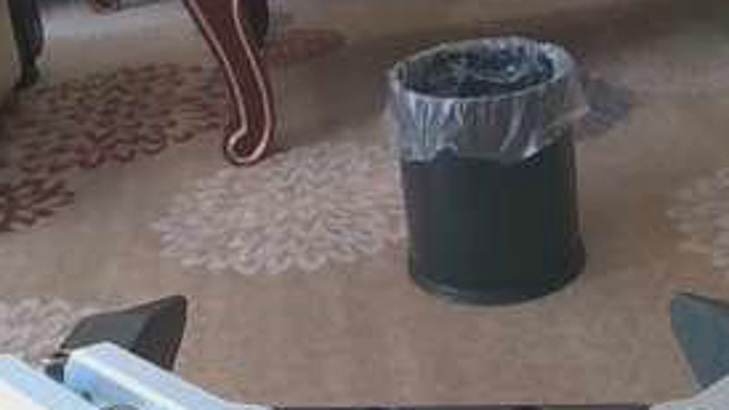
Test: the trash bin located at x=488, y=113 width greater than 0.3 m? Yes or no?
no

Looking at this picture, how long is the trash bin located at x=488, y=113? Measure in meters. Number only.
0.332

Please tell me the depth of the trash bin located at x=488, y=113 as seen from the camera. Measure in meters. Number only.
1.167

